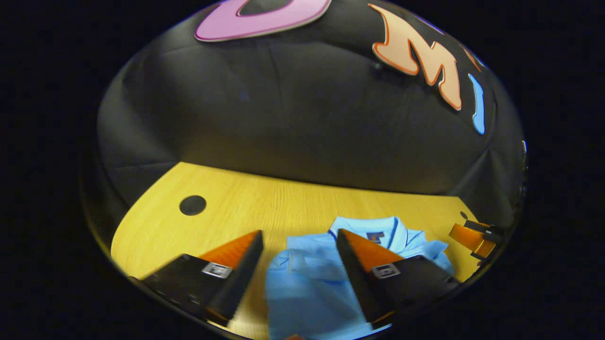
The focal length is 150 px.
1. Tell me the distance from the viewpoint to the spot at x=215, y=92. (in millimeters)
178
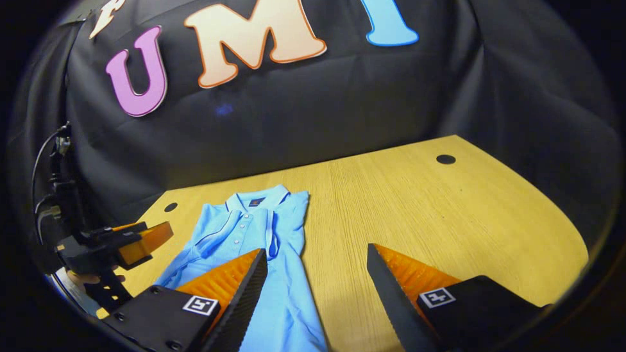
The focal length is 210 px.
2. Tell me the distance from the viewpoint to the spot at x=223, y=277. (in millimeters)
97
